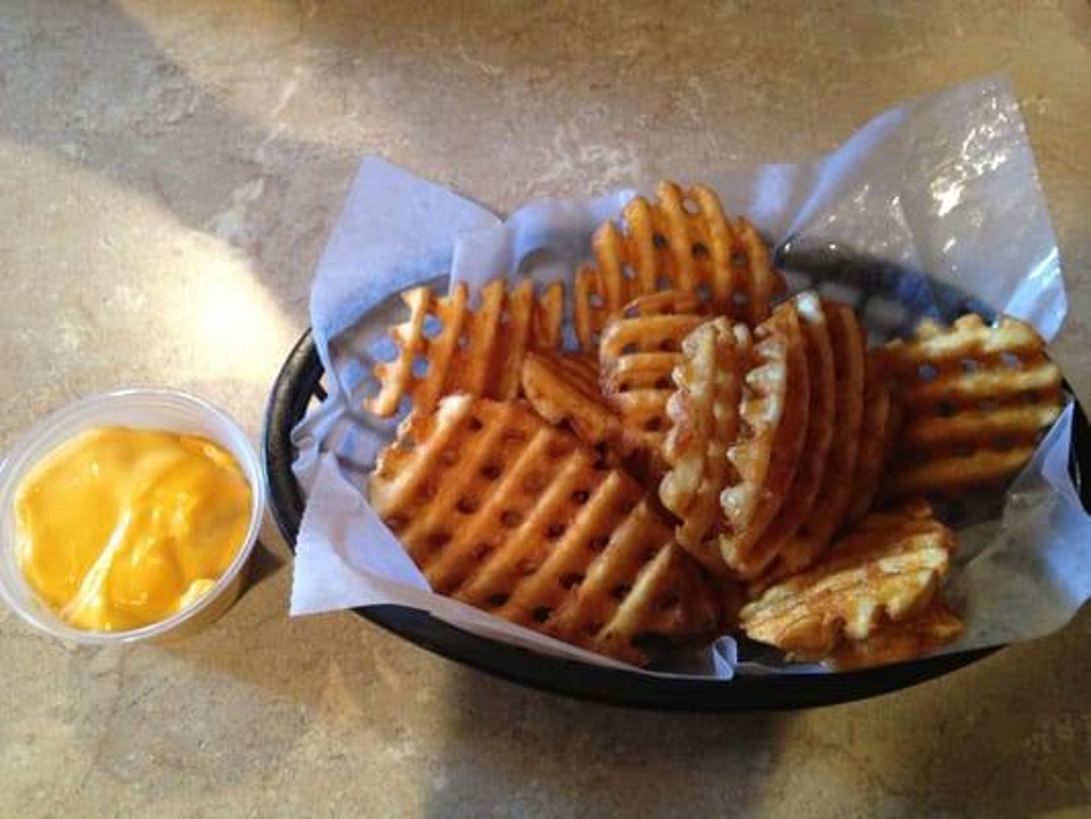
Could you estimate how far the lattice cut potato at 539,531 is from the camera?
about 375 millimeters
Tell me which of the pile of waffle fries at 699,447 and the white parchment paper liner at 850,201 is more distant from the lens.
the white parchment paper liner
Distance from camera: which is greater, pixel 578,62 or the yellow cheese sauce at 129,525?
pixel 578,62
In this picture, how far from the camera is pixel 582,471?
about 378 millimeters
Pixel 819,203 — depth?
about 453 millimeters
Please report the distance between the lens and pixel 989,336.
about 390 millimeters
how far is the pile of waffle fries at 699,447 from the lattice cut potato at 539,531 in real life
about 45 millimeters
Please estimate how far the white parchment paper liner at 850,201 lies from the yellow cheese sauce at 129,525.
about 224 millimeters
